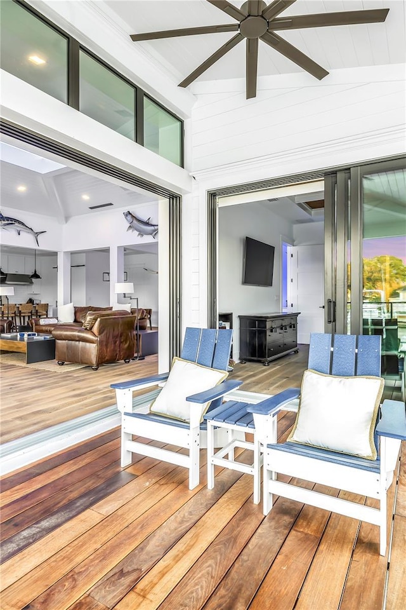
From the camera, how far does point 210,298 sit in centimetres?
420

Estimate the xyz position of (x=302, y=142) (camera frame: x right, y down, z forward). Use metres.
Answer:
(0.96, -1.55, 3.51)

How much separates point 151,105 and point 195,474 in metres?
3.49

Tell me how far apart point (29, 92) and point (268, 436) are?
8.79 ft

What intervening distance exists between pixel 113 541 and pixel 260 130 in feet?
12.0

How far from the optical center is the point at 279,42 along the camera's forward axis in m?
2.47

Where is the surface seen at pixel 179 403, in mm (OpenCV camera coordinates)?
(-163, 693, 2568)

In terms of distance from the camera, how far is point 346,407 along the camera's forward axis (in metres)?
2.07

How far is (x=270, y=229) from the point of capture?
7.63m

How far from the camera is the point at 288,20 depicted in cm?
224

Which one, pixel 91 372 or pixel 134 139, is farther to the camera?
pixel 91 372

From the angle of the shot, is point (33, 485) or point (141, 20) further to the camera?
point (141, 20)

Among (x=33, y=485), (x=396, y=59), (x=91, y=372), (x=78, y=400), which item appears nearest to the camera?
(x=33, y=485)

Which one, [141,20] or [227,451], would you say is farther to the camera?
[141,20]

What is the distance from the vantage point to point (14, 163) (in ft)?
25.8

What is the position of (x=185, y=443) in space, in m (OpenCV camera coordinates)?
(-0.11, 0.87, 2.29)

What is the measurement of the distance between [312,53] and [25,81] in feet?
7.61

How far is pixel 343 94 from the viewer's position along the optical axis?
10.8 ft

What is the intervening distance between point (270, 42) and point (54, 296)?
42.8 ft

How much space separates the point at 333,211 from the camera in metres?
3.39

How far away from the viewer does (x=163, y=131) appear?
12.9 feet

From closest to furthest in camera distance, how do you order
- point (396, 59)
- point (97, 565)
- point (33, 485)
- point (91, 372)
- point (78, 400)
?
point (97, 565)
point (33, 485)
point (396, 59)
point (78, 400)
point (91, 372)

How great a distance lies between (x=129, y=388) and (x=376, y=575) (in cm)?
170
